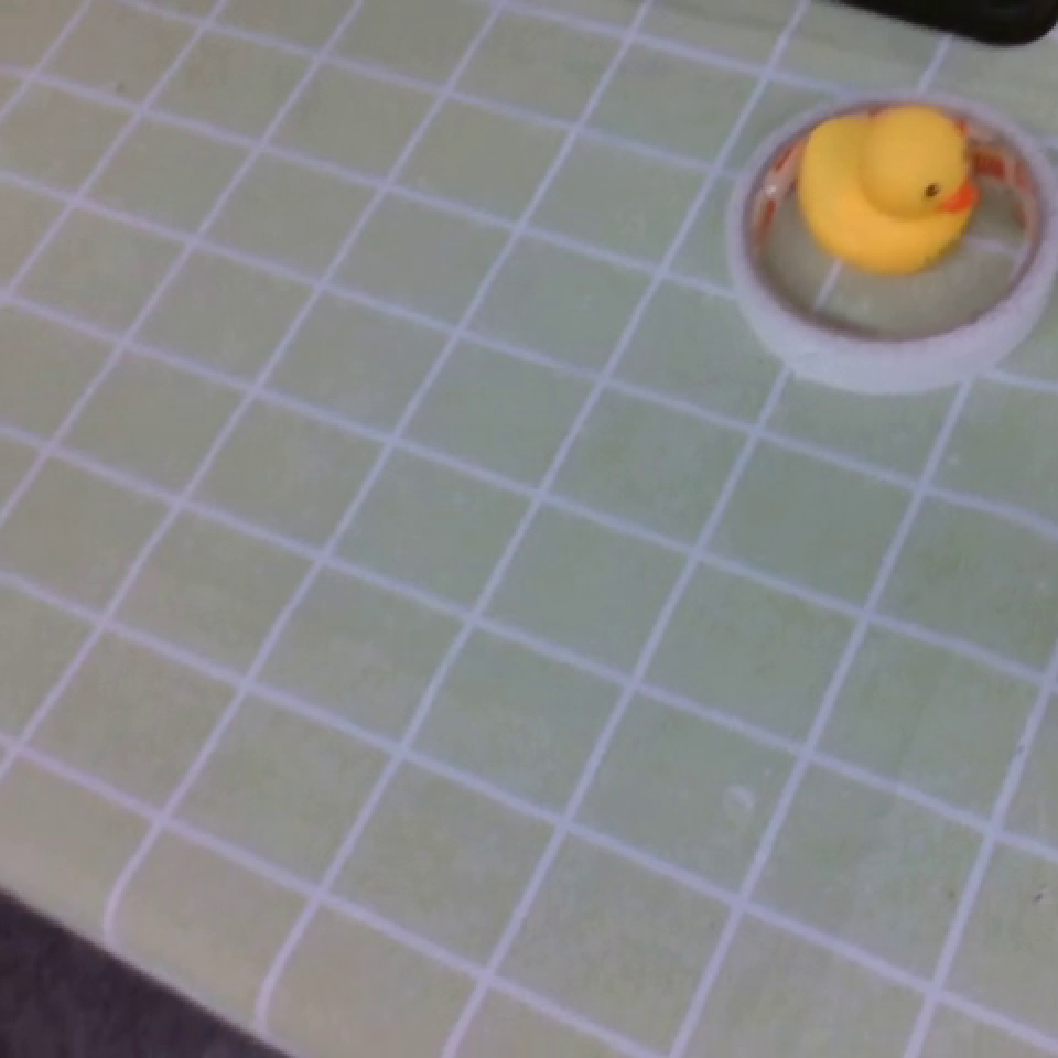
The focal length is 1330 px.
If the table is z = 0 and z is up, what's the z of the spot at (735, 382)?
It's 0.0 cm up.
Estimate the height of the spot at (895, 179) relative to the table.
Its height is 3.3 cm.
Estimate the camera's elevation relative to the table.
The camera is at 29.8 cm.
